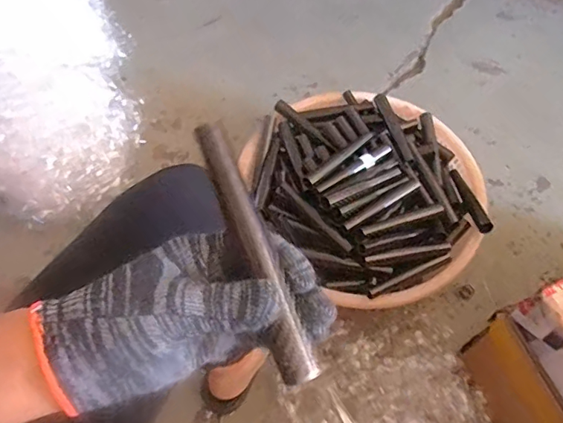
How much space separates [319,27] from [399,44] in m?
0.203

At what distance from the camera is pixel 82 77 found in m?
0.806

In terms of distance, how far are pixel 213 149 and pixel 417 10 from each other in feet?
3.585

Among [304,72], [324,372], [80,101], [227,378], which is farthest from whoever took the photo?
[304,72]

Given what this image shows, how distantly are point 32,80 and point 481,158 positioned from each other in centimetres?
82.0

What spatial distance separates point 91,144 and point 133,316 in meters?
0.648

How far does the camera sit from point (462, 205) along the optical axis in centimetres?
76.6

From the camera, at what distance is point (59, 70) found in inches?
31.14

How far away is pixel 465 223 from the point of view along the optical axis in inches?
29.34

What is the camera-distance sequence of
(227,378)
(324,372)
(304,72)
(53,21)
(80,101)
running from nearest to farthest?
(227,378) < (324,372) < (80,101) < (53,21) < (304,72)

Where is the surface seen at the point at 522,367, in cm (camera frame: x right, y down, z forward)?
(39.0, 25.2, 75.5)

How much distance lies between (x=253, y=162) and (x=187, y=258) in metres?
0.538

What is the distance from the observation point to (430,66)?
3.550 ft

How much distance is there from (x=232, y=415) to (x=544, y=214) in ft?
2.197

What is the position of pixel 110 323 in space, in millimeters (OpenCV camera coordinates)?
(-83, 55, 240)

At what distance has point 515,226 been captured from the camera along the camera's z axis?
2.877ft

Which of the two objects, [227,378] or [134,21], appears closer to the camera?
[227,378]

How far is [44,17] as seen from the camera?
0.954m

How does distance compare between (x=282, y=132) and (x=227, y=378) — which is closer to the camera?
(x=227, y=378)

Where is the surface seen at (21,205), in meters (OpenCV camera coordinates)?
(-0.429, -0.011, 0.819)

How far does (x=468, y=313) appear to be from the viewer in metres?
0.797

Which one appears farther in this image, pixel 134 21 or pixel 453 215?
pixel 134 21

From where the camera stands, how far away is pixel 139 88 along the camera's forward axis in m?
1.063
